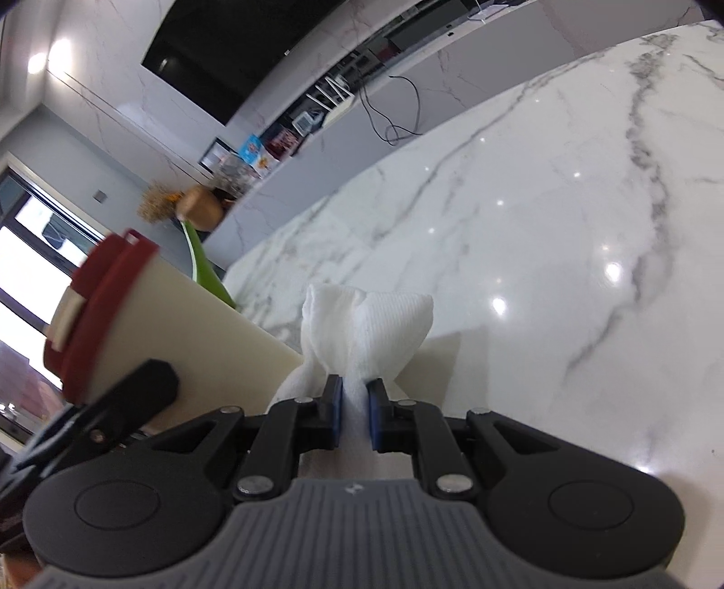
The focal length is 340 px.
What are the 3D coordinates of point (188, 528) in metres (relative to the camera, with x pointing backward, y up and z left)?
(-0.042, -0.036, 0.028)

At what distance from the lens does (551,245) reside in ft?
0.590

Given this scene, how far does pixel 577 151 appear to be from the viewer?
194 mm

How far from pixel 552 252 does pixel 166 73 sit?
1953mm

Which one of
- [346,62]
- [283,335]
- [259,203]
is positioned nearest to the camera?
[283,335]

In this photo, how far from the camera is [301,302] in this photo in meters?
0.372

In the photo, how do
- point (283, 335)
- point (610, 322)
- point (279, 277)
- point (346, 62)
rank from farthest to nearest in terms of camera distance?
1. point (346, 62)
2. point (279, 277)
3. point (283, 335)
4. point (610, 322)

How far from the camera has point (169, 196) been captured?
2.058m

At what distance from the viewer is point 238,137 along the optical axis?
1.710 metres

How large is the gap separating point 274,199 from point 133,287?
1767 millimetres

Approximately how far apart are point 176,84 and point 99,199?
1213mm

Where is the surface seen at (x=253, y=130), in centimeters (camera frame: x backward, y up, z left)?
(-166.0, 97.9, 58.1)

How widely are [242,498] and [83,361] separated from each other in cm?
8.7

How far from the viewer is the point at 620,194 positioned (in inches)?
6.06

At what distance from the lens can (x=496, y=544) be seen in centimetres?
4.0

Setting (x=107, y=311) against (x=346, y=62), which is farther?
(x=346, y=62)

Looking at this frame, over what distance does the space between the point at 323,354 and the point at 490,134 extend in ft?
0.902

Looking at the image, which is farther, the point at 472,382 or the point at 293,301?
the point at 293,301

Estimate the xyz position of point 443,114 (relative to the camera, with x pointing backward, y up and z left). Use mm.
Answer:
(-1176, 767, -347)

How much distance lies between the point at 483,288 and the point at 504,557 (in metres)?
0.183

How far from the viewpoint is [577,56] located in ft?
2.549

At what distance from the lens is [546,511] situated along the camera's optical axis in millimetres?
45

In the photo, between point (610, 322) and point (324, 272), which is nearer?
point (610, 322)
